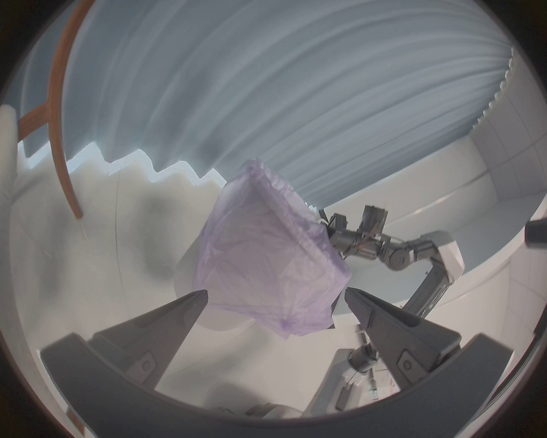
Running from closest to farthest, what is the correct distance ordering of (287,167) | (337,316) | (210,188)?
(210,188)
(287,167)
(337,316)

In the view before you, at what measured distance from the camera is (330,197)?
5.561ft

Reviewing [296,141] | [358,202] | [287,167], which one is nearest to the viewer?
[296,141]

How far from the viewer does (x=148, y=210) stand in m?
0.443

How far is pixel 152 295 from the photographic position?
13.71 inches

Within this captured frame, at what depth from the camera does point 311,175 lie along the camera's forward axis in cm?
107.9

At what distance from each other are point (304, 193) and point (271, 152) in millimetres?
764

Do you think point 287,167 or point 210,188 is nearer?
point 210,188

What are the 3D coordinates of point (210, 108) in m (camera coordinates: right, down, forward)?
(-0.212, -0.372, 0.402)

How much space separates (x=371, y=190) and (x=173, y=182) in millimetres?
2130

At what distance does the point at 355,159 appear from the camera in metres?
0.998

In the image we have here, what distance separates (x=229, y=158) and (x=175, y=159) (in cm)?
26.0

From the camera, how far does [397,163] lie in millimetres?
1256

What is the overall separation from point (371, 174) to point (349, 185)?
272 millimetres

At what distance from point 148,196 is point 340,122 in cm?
91.3

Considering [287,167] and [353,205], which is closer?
[287,167]

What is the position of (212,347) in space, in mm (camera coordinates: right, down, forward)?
(-219, 464, 406)

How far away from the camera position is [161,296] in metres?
0.370

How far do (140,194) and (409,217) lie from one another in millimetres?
2669

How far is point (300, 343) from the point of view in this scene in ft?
2.455

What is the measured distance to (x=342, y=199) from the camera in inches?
76.64

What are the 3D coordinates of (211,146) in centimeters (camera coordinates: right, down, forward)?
(-26.1, -30.5, 55.2)

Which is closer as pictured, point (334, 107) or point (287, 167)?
point (334, 107)
